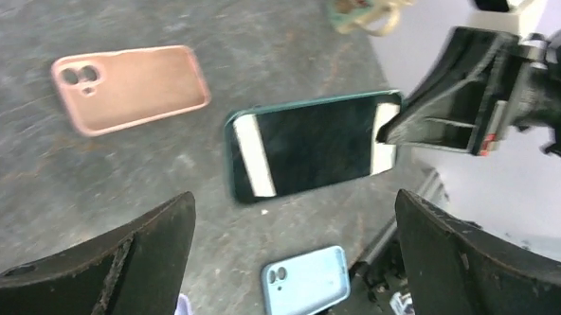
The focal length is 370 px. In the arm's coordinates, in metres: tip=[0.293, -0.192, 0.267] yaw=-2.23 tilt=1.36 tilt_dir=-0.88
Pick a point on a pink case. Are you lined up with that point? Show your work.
Pink case: at (129, 87)
Spot straight below the gripper: (91, 256)
Offset right in the image ≈ 0.001 m
Offset up in the image ≈ 0.168 m
Image right, in the arm's axes = (cos(yaw), sin(yaw)) = (cos(-2.23), sin(-2.23)) = (-0.612, -0.790)
Image up, in the arm's axes = (-sin(yaw), cos(yaw)) = (0.790, -0.612)
Move = offset right × image right + offset up × image up = 0.001 × (-0.612, -0.790) + 0.168 × (0.790, -0.612) = (0.132, -0.104) m
Goal = tip + move = (0.293, -0.192) + (0.132, -0.104) = (0.425, -0.296) m
Distance to move = √(0.132² + (-0.104)²) = 0.168 m
Lined up (within 0.02 m)? 0.168 ≥ 0.02, so no
